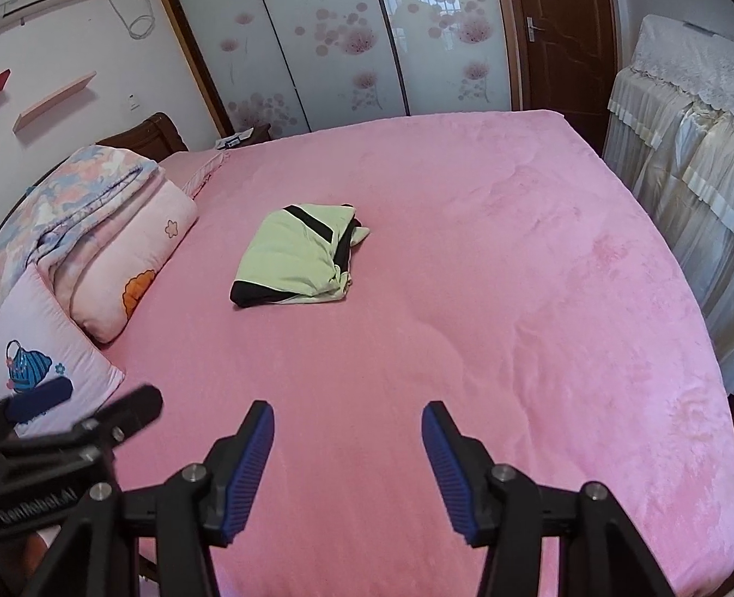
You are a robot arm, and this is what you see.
By what amount is the spot at (146,146) deeper than the spot at (252,551)? Answer in a sentence. The range offset of the spot at (146,146) beyond the spot at (252,551) is 1033 mm.
By what amount is the spot at (284,270) deeper than the spot at (550,323)? Answer in a sentence. The range offset of the spot at (284,270) beyond the spot at (550,323) is 203 mm.
By what amount is the spot at (475,182) deeper than the spot at (280,490)? Answer in a sentence. The range offset of the spot at (475,182) beyond the spot at (280,490) is 453 mm.
Find the distance between the spot at (290,364) and the camera. Answer in a sentence. Seen from the camera, the spot at (290,364) lies at a depth of 595 mm.
what is distance between the spot at (290,364) and the spot at (280,490)
Answer in a sentence. distance from the spot at (290,364) to the spot at (280,490) is roughly 235 mm
In three-dimensional space, how far apart are the spot at (475,182) and the spot at (284,270)? Reply in plain English. Straight-line distance, the spot at (475,182) to the spot at (284,270): 588 mm.
